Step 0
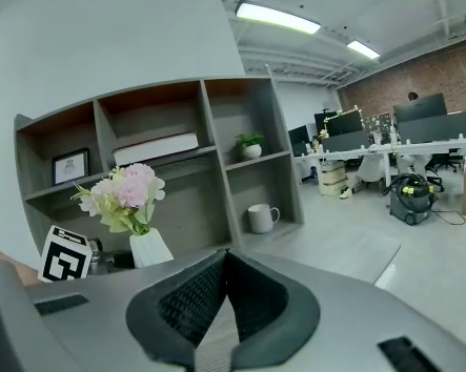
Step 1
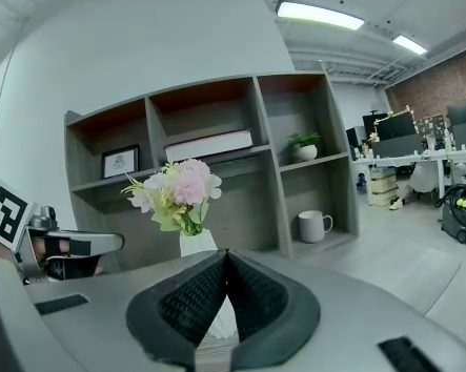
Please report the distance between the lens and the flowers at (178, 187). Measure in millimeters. 175
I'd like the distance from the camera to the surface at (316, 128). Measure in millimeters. 545
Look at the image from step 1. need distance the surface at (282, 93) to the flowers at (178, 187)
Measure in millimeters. 553
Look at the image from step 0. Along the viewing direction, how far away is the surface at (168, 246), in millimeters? 541
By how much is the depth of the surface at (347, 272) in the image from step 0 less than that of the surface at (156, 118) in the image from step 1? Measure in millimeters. 120
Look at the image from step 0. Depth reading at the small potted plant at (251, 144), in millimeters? 534
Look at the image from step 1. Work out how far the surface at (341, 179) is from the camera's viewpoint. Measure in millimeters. 491
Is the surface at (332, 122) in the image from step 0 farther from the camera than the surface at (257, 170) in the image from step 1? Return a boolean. true
